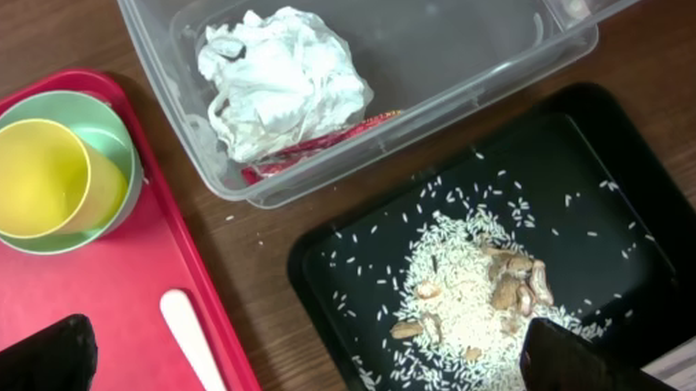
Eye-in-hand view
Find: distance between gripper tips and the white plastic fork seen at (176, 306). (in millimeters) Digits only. 269
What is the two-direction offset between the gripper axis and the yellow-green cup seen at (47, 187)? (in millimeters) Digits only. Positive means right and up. [-192, -72]
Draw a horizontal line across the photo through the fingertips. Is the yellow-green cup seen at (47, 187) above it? yes
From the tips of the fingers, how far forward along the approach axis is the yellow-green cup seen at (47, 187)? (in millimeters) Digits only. 219
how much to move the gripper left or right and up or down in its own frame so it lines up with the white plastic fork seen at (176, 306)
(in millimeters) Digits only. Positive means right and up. [-100, -159]
